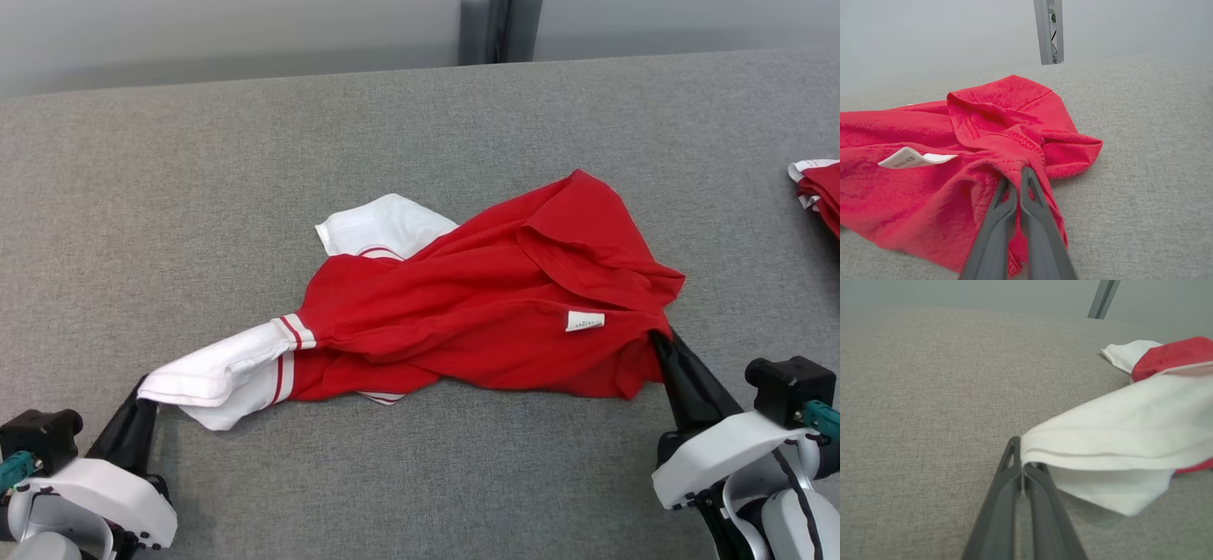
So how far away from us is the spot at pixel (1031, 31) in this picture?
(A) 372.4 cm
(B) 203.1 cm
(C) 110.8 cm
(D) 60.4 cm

(D) 60.4 cm

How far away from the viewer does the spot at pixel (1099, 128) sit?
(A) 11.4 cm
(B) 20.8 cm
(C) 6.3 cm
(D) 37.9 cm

(B) 20.8 cm

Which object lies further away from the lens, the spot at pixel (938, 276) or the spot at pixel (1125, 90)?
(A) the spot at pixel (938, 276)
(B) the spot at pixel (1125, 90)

(B) the spot at pixel (1125, 90)

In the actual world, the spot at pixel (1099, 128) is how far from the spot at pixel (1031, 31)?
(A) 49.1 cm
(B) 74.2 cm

(A) 49.1 cm

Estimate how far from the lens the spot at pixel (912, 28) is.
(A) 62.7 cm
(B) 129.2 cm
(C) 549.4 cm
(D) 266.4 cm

(A) 62.7 cm

